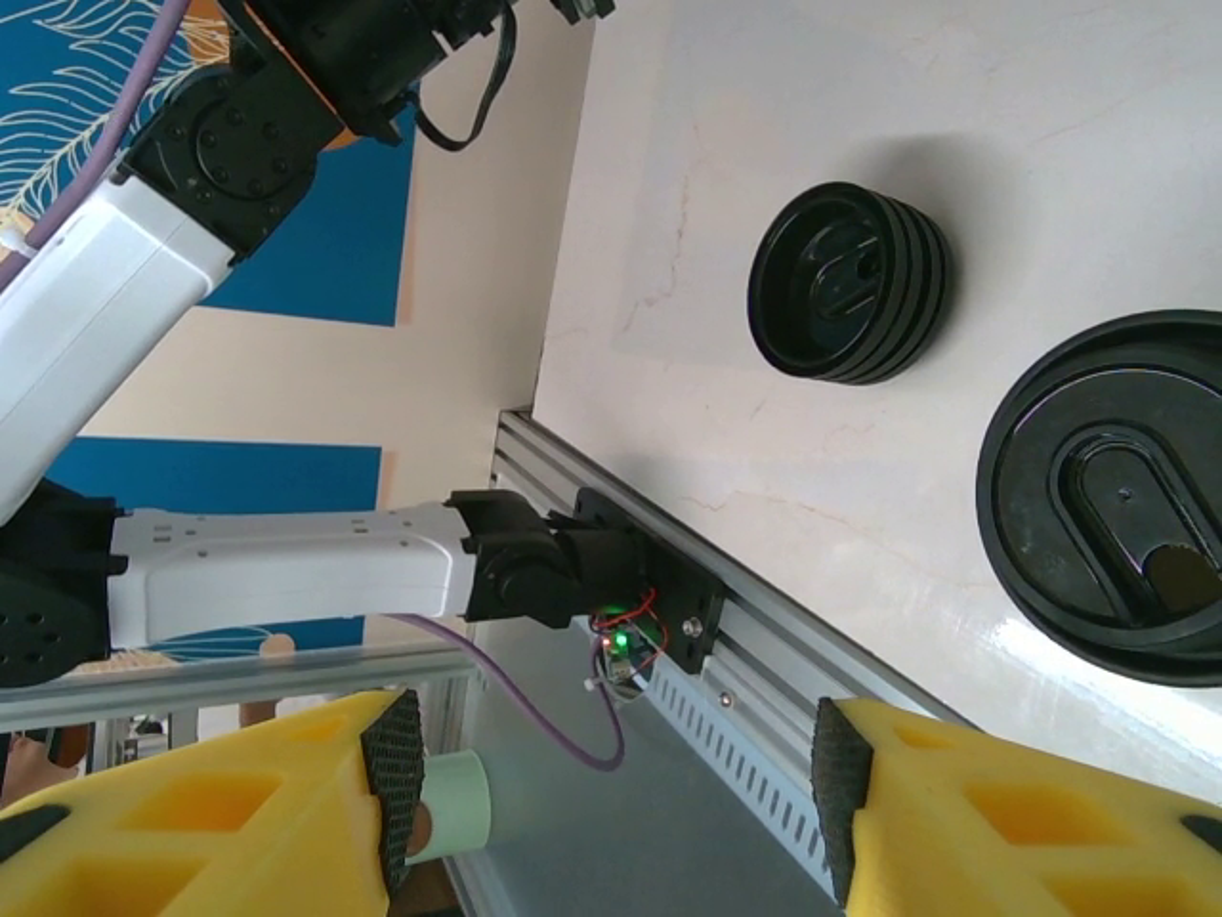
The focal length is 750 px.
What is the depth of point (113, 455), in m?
0.659
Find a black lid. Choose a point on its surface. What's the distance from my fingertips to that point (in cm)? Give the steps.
Where the fingertips would meet: at (618, 726), depth ~ 9.4 cm
Black lid: at (1100, 469), depth ~ 18.0 cm
Forward = object depth - fingertip depth = 18.0 - 9.4 = 8.6 cm
Right of the fingertips ~ 11.8 cm
Down from the fingertips ~ -3.1 cm
Total distance = sqrt(forward**2 + right**2 + down**2) = sqrt(8.6**2 + 11.8**2 + (-3.1)**2) = 14.9 cm
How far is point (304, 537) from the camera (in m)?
0.425
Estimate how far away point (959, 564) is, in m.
0.342
